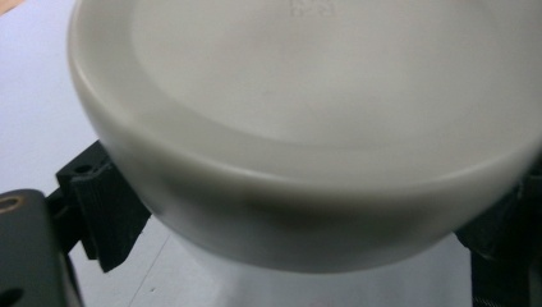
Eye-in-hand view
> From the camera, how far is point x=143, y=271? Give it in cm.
Around 17.8 centimetres.
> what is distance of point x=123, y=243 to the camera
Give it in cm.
About 7.8 centimetres from the camera.
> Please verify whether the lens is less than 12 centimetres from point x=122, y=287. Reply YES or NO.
NO.
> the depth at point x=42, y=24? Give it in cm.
Looks like 30.5 centimetres.
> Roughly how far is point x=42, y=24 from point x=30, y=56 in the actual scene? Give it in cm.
Best guess: 5.4 centimetres.
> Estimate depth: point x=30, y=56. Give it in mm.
That's 277 millimetres.
